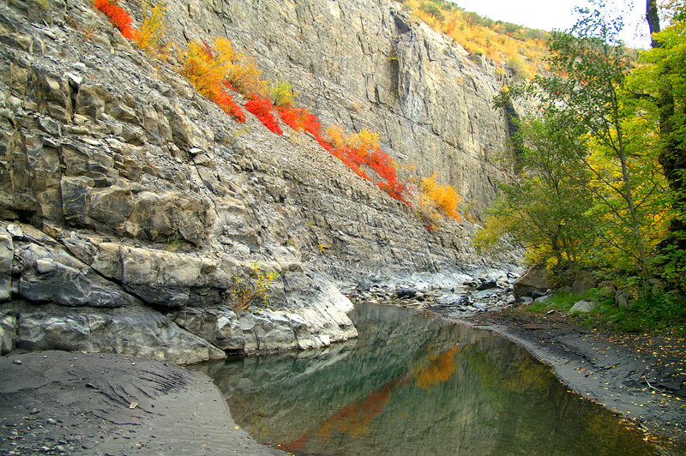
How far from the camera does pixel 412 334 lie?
14477 millimetres

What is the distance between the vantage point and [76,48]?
10805 millimetres

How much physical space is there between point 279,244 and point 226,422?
28.9 ft

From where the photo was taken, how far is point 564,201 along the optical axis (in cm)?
1538

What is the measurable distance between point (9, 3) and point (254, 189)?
9356 millimetres

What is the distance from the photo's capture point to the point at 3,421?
4211 mm

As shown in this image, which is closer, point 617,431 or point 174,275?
point 617,431

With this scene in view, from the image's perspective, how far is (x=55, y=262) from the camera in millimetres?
7215

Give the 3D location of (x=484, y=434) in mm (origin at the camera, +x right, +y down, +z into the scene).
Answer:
(2426, 3526, 6109)

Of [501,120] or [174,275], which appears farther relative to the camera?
[501,120]

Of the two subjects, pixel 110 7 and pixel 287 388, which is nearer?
pixel 287 388

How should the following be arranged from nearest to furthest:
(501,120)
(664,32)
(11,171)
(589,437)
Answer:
1. (589,437)
2. (11,171)
3. (664,32)
4. (501,120)

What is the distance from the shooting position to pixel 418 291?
26219 mm

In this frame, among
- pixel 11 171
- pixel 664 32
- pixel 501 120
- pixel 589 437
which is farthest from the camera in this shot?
pixel 501 120

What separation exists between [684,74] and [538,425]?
10209 mm

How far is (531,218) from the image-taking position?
18.1 meters

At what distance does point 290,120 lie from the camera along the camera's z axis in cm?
3006

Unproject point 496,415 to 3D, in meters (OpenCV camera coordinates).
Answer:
(2.99, 3.64, 6.94)

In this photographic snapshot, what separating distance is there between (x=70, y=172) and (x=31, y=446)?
6.63m

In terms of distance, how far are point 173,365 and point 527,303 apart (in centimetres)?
1710

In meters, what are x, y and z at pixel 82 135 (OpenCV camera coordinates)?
(-6.55, -2.32, 8.99)

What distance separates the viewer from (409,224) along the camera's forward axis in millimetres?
33125

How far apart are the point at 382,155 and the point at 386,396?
33432 millimetres
